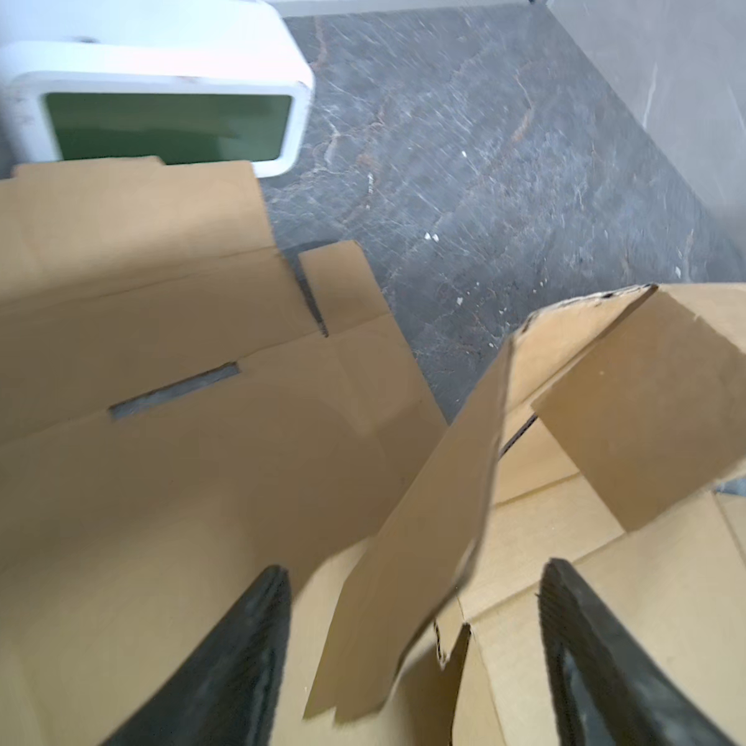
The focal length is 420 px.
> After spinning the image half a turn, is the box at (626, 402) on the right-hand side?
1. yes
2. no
2
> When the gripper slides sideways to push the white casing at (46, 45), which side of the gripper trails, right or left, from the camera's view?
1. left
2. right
2
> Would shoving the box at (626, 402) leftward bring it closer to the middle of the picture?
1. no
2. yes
2
